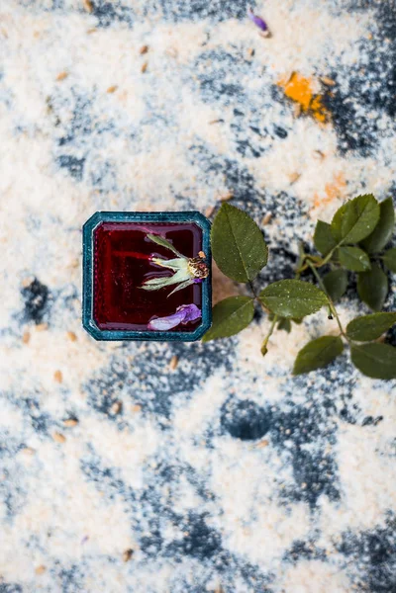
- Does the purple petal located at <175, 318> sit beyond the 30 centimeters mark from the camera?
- yes
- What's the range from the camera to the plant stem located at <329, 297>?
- Looks like 54.0 centimeters.
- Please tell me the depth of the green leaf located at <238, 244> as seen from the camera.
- About 47.1 centimeters from the camera.
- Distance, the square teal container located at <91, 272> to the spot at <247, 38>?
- Approximately 16.9 centimeters.
